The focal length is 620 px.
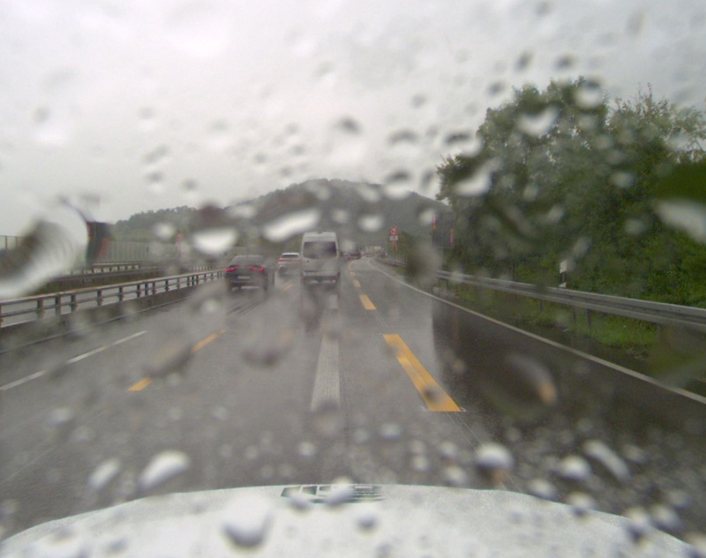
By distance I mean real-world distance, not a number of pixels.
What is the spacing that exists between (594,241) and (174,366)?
1589 centimetres

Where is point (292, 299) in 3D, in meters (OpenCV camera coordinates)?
(-2.84, 0.90, 28.90)

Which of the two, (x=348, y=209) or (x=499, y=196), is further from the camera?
(x=348, y=209)

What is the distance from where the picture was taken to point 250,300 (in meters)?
25.2

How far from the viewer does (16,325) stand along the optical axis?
36.3 feet

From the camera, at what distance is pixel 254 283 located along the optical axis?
25123 millimetres

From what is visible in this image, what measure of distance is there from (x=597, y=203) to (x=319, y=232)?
42.1 feet

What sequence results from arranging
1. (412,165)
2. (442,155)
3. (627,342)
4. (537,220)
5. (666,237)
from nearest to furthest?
(627,342), (666,237), (537,220), (442,155), (412,165)

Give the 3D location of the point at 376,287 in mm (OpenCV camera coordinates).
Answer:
(1977, 634, 54301)

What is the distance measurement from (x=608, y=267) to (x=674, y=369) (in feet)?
34.1

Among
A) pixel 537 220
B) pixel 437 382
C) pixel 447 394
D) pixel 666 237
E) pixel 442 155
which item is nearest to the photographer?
pixel 447 394

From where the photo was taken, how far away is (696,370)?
329 inches

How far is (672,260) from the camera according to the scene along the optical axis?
15.6 metres

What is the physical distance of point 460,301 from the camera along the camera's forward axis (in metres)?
21.7

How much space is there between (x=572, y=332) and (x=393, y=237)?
42016 mm

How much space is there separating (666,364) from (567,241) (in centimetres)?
1628

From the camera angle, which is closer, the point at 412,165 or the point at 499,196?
the point at 499,196

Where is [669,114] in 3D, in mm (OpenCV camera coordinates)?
(8670, -4502, 17251)

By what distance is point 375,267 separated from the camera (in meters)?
54.4

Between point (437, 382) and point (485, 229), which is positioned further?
point (485, 229)

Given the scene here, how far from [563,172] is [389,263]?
38.4m

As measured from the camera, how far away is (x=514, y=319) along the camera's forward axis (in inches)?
628

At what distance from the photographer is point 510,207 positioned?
30197 mm
